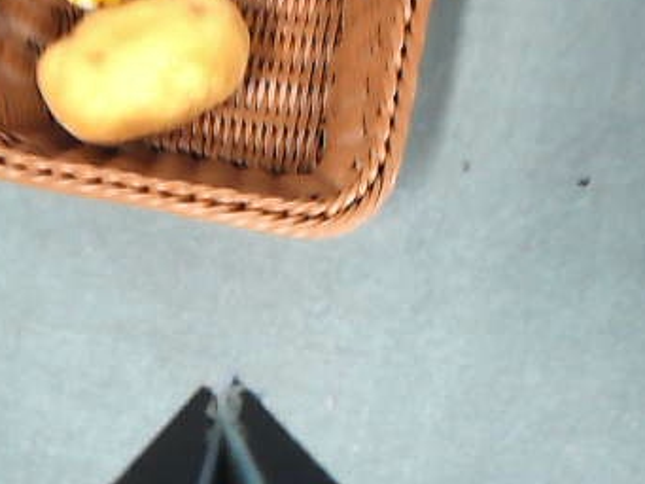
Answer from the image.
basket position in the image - (303, 46)
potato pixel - (142, 67)
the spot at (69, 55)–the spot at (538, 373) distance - 10in.
